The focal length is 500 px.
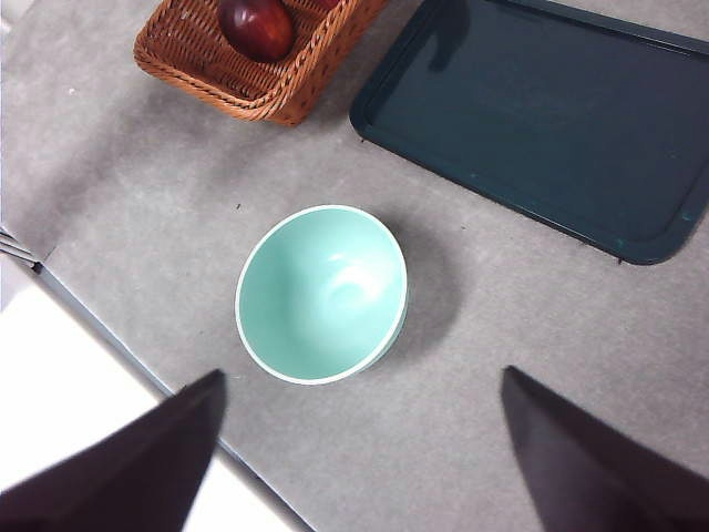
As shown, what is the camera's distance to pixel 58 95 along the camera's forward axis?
576mm

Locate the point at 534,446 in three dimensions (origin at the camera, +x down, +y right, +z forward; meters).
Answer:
(0.037, 0.035, 0.103)

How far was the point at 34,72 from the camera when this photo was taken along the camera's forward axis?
60.8 centimetres

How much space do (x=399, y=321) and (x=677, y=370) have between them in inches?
6.40

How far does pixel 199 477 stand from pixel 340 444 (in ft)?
0.808

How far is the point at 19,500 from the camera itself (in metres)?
0.071

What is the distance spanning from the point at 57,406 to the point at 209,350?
15.3 centimetres

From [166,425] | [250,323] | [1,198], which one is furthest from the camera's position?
[1,198]

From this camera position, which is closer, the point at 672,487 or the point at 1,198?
the point at 672,487

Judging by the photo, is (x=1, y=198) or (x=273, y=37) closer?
(x=273, y=37)

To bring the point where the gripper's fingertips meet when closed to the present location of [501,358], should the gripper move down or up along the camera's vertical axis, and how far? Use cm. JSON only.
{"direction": "down", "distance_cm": 3.1}

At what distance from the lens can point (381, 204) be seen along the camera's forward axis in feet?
1.287

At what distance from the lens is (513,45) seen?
394 mm

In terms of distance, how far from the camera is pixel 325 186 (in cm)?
41.5

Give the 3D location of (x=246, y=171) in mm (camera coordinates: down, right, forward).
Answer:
(-84, -105, 448)

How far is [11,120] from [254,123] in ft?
1.122

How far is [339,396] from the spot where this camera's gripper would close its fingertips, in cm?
23.9

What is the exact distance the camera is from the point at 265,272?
0.360 m

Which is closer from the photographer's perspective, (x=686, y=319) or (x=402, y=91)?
(x=686, y=319)

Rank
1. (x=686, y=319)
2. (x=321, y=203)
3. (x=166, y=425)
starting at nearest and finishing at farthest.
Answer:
1. (x=166, y=425)
2. (x=686, y=319)
3. (x=321, y=203)

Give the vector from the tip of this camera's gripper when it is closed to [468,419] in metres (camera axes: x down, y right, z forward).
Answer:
(0.069, 0.066, 0.196)

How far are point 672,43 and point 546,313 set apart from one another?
0.691ft

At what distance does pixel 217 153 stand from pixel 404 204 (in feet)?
0.638

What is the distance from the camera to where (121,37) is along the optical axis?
57.3 cm

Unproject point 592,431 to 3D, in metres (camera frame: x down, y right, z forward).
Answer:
(0.029, 0.040, 0.088)

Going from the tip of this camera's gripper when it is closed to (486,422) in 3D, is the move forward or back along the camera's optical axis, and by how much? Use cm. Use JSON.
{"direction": "forward", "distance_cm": 19.1}

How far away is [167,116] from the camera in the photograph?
19.83 inches
